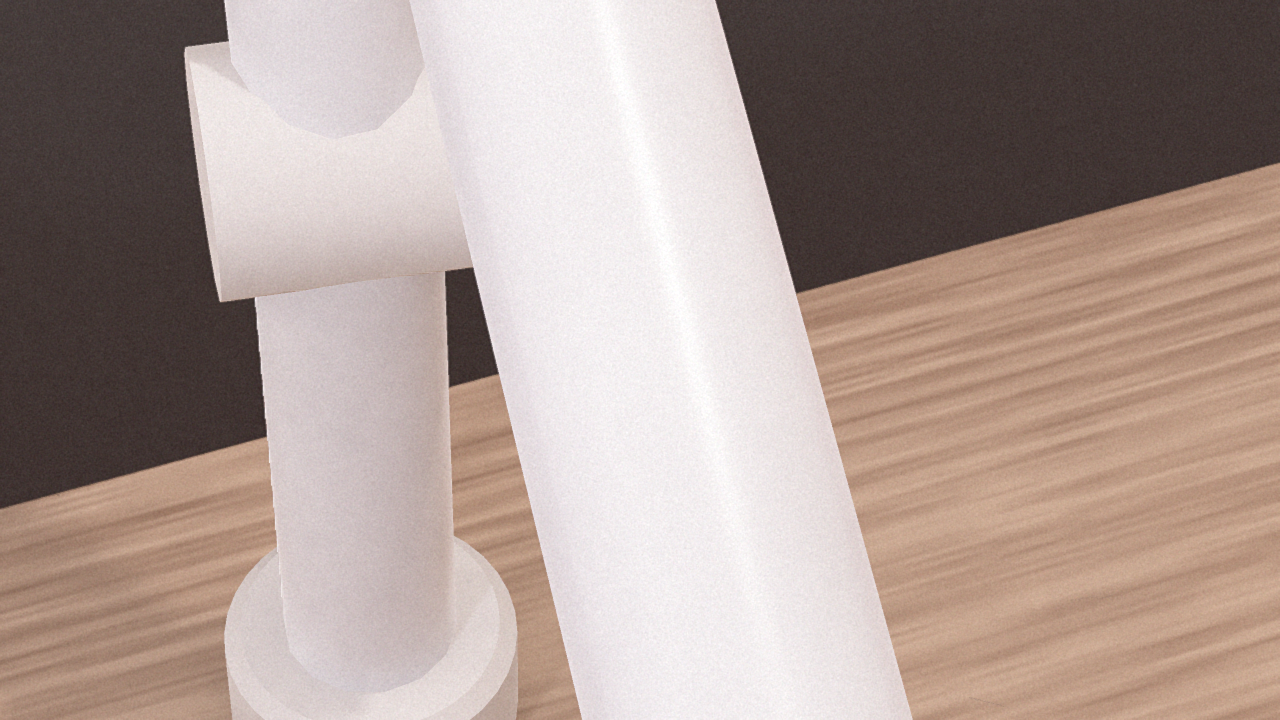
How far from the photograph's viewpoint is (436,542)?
35.16 inches

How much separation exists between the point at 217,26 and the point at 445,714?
20.44 inches

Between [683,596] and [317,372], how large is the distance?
36.0 cm

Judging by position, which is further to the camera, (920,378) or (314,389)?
(920,378)

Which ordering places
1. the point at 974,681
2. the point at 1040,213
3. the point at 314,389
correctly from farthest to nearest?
the point at 1040,213
the point at 974,681
the point at 314,389

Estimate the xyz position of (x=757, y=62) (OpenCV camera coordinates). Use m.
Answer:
(0.044, -0.111, 1.503)

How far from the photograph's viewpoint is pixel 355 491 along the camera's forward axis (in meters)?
0.864

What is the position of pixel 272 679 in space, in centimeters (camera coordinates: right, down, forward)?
(-8.4, 7.3, 92.3)

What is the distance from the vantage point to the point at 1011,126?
5.202 ft

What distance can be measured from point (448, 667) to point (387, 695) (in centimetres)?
1.6

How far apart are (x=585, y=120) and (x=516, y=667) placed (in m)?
0.449

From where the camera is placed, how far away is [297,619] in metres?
0.912

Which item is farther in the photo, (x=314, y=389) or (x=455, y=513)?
(x=455, y=513)

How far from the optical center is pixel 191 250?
1.470 metres

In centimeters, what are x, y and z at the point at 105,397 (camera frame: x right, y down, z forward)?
(-20.1, 1.4, 151.4)

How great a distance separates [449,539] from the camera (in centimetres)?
90.4

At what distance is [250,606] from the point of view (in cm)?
93.6

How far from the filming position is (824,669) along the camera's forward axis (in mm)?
480

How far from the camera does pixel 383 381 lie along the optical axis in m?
0.838

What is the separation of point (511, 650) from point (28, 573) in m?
0.131

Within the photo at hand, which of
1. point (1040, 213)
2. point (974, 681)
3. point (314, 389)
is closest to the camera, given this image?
point (314, 389)

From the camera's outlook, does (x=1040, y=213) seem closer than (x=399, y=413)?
No

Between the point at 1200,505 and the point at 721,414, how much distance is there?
529 mm
